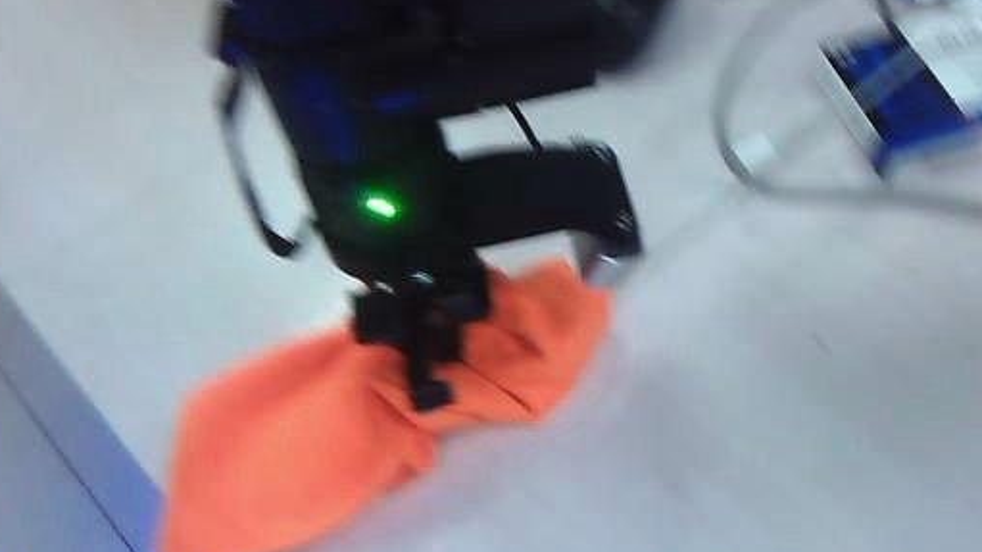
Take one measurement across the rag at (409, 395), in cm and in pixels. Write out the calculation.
Actual size: about 23.0 cm
Edge pixels: (166, 499), (610, 309)
Size in the image = sqrt((610 - 166)^2 + (499 - 309)^2) = 483 px
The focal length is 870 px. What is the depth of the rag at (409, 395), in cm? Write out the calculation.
Distance = focal length * actual size / size in the image = 870 * 23.0 / 483 = 41.4 cm
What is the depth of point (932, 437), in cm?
43.6
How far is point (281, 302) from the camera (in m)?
0.475
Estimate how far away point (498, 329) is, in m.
0.416
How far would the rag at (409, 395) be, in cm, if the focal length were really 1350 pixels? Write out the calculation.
Distance = focal length * actual size / size in the image = 1350 * 23.0 / 483 = 64.3 cm
